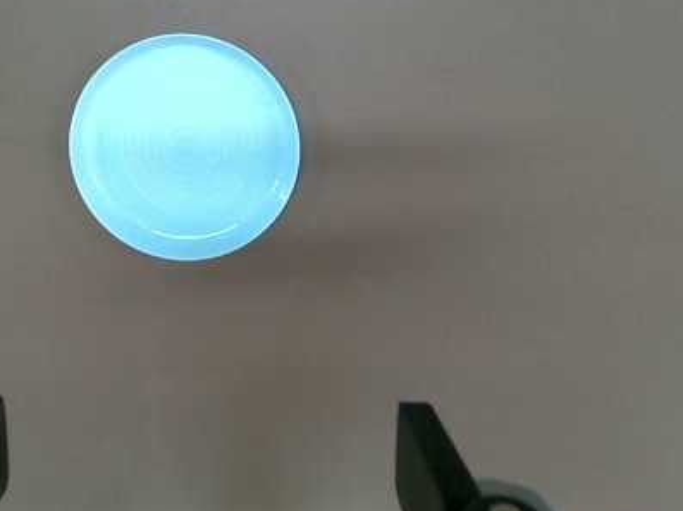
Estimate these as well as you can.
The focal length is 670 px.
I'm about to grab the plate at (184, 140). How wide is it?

18.8 centimetres wide.

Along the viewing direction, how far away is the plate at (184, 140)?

55.1 centimetres.

